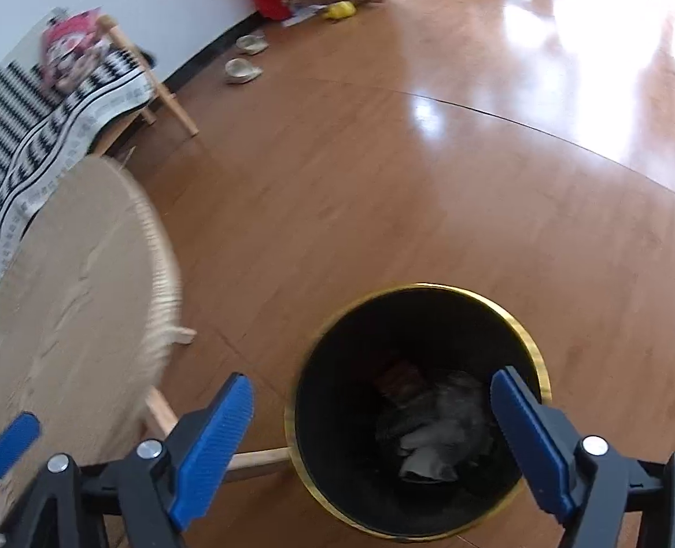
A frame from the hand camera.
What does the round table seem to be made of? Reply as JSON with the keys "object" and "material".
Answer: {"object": "round table", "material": "wood"}
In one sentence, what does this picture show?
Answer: A gripper with blue pads is held above a black bin with some rubbish in it, beside a round table on a shiny brown floor.
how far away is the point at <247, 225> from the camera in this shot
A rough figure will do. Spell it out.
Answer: Eight hundred sixty-seven millimetres.
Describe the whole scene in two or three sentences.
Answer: The view looks down into an indoor room with a glossy reddish-brown floor, where a dark bin with a gold rim holds some crumpled rubbish. A round table is on the left, and behind it is a wooden-legged seat draped with a black-and-white patterned cloth, with a pair of shoes on the floor near the wall. Black gripper parts with blue pads reach in from the bottom of the picture.
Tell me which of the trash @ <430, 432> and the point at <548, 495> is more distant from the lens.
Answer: The trash @ <430, 432>.
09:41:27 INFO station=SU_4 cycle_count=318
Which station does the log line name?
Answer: SU_4
